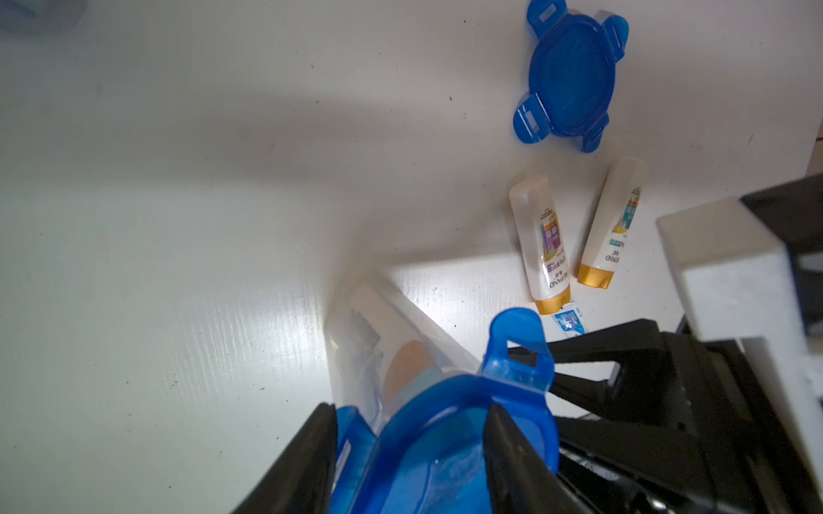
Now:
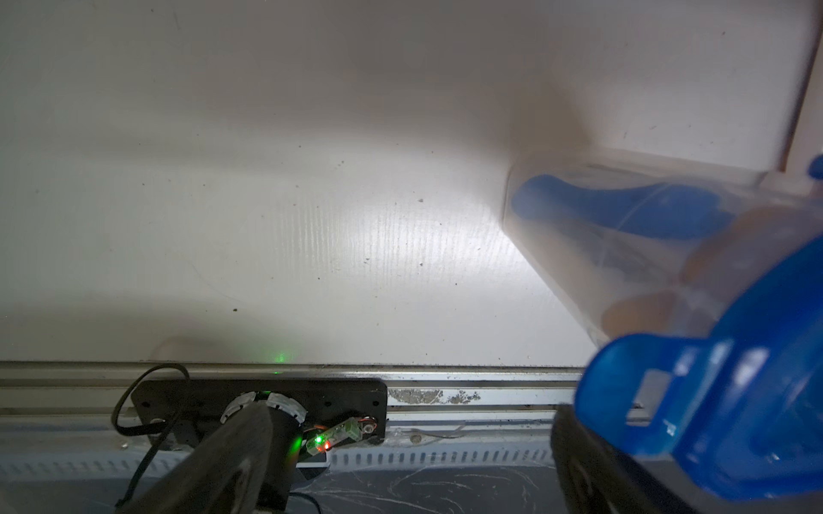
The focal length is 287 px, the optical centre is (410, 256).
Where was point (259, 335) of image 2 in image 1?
out of view
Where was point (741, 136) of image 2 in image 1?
[497, 278]
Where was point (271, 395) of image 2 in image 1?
out of view
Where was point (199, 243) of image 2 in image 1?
out of view
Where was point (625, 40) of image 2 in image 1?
[393, 246]
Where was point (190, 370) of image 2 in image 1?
out of view
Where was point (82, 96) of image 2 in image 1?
out of view
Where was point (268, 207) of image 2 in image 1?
[99, 442]
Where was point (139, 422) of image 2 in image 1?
out of view
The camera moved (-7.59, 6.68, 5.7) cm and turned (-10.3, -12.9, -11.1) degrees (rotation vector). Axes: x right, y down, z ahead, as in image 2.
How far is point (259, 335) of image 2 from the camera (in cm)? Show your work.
In image 1: out of view, so can't triangulate
Depth by eye ≈ 22.1 cm
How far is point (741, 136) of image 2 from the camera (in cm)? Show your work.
In image 1: (497, 278)
Lens distortion: small
Corrected for the turn = (497, 278) rotated by (10.3, 12.9, 11.1) degrees = (572, 251)
Disparity in x = 572 - 741 = -169 px
Pixels from centre = 572 - 410 = 162 px
Depth = (focal length × move right - pixels from centre × move ahead) / disparity = (287 × (-7.59) - 162 × 5.7) / (-169) = (-2178.33 - 923.4) / (-169) = -3101.73 / (-169) = 18.4 cm
